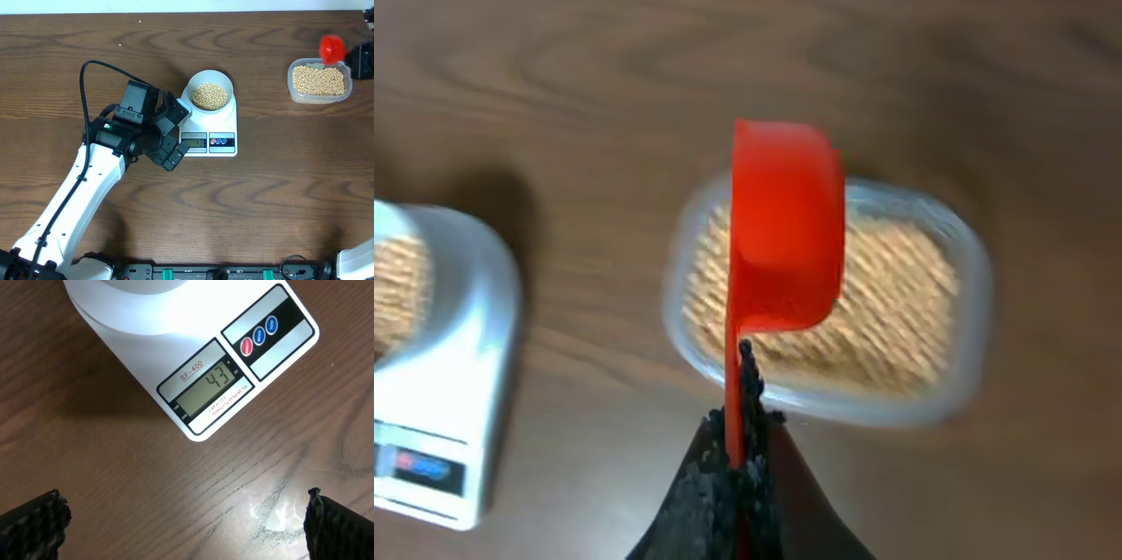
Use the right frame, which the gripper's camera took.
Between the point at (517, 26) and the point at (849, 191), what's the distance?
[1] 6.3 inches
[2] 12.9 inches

2

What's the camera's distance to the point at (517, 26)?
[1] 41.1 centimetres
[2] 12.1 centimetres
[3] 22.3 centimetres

1

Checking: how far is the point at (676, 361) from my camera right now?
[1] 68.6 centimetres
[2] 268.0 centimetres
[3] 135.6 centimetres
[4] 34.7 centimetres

4

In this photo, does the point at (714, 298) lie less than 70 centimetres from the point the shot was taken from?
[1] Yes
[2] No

1

